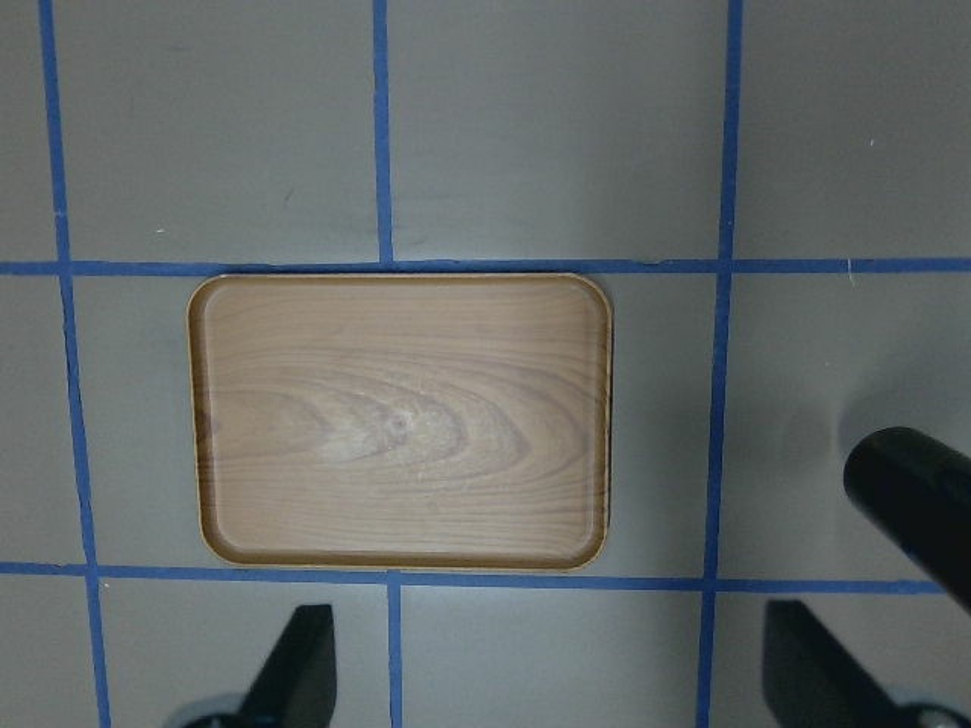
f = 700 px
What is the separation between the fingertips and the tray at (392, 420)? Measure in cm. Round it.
38 cm.

